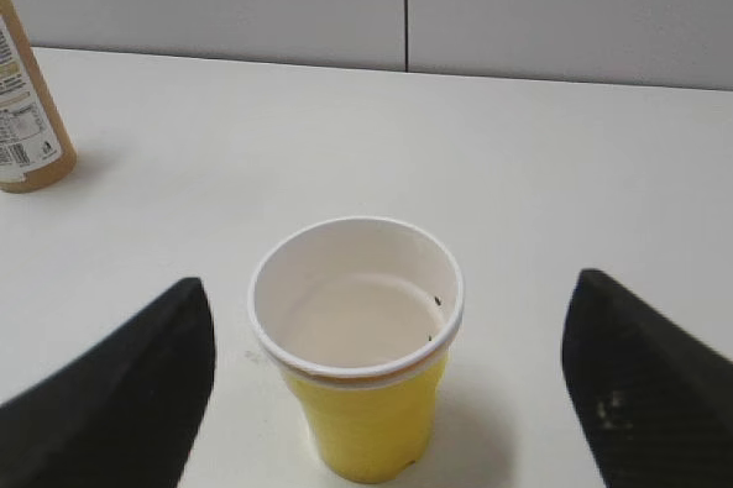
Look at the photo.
- Does the hand have to go higher or lower in its camera image to point at the cup at (x=364, y=415)?
- down
- how far in front of the tool tip is the cup at (x=364, y=415), along the approach
Roughly is fine.
- 5 centimetres
